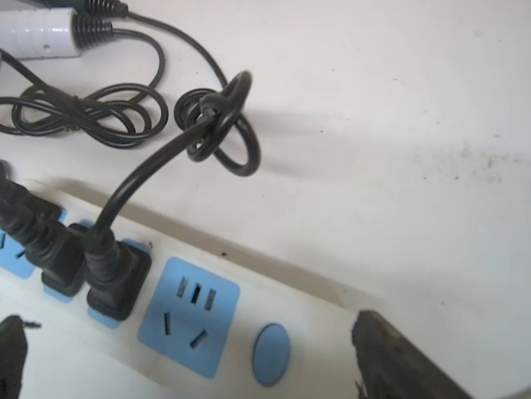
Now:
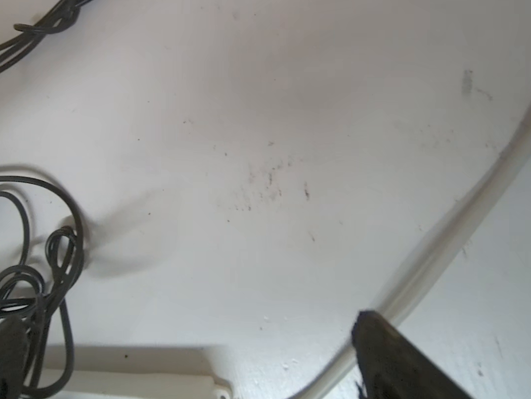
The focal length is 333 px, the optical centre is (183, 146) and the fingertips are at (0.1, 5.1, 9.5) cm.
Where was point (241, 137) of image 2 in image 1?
[461, 117]
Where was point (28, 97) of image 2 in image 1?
out of view
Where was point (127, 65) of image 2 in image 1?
[342, 17]
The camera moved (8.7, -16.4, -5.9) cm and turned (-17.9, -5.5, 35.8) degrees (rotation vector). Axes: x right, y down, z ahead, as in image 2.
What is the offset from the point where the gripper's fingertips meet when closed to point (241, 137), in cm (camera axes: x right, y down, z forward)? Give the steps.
Same point in image 1: (461, 117)
Lens distortion: small
Without the rotation = (461, 117) rotated by (17.9, 5.5, -35.8) degrees = (449, -220)
Parallax in y = -220 - 137 = -357 px
Pixels from centre = -220 - 146 = -366 px
Depth = (focal length * move down - pixels from centre * move ahead) / parallax = (333 * (-16.4) - (-366) * (-5.9)) / (-357) = (-5461.2 - 2159.4) / (-357) = -7620.6 / (-357) = 21.3 cm
Right of the camera = (x - centre x) * depth / focal length = (241 - 183) * 21.3 / 333 = 3.7 cm
Down from the camera = (y - centre y) * depth / focal length = (137 - 146) * 21.3 / 333 = -0.6 cm
Offset = (right, down, depth) - fingertips = (3.7, -0.6, 21.3) - (0.1, 5.1, 9.5) = (3.6, -5.7, 11.8) cm
Between the fingers? no
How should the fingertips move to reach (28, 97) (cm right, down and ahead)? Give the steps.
Same point in image 1: out of view, so can't triangulate
Depth ~ 29.7 cm
Right of the camera ~ -13.9 cm
Down from the camera ~ -4.1 cm
Offset = (right, down, depth) - fingertips = (-13.9, -4.1, 29.7) - (0.1, 5.1, 9.5) = (-14.0, -9.2, 20.2) cm
Between the fingers? no
